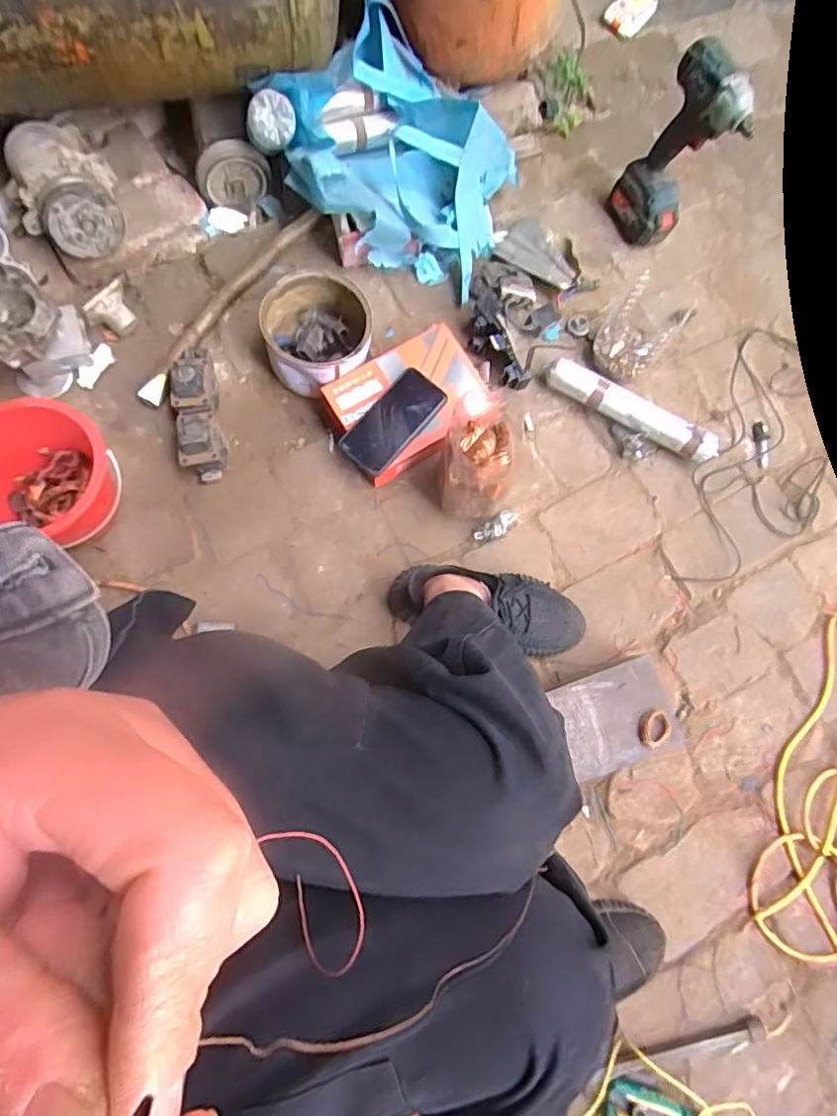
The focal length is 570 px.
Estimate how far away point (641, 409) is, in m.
0.854
